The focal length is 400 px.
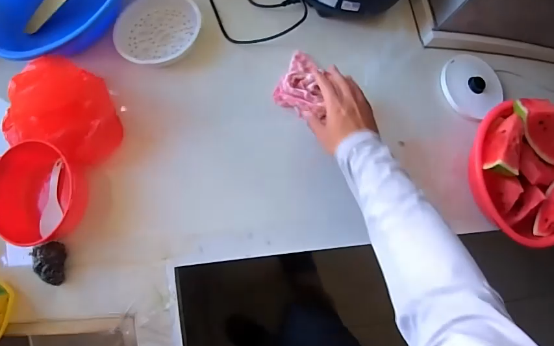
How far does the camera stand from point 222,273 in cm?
146.3

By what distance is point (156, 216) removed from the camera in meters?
0.71

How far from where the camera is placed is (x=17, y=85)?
51.0cm

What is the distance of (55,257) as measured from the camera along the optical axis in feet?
1.92

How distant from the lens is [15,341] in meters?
0.77

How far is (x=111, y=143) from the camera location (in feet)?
2.21

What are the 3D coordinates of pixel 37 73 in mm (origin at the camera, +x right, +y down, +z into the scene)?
(-359, -173, 524)

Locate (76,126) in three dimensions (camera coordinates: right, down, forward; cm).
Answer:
(-32.2, -9.0, 59.4)

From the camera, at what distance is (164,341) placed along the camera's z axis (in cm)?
63.7

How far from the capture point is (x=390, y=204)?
0.48 metres

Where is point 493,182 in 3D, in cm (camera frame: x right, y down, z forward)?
(39.2, -0.1, 65.6)

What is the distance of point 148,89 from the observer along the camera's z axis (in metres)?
0.76
